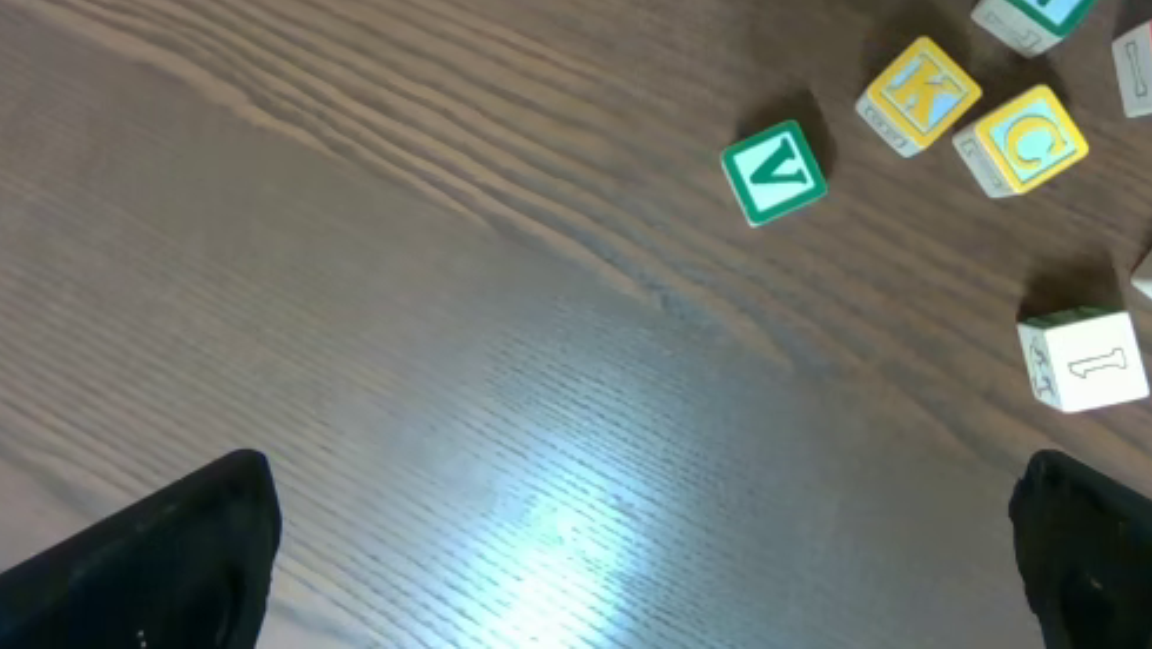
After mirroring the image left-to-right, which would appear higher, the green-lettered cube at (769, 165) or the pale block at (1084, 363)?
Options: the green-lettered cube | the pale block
the green-lettered cube
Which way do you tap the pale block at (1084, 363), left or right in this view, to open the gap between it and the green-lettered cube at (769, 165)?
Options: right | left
right
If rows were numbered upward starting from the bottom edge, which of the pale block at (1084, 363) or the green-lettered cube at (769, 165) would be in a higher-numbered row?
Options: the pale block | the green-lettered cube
the green-lettered cube
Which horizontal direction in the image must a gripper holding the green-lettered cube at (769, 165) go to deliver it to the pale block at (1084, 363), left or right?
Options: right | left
right
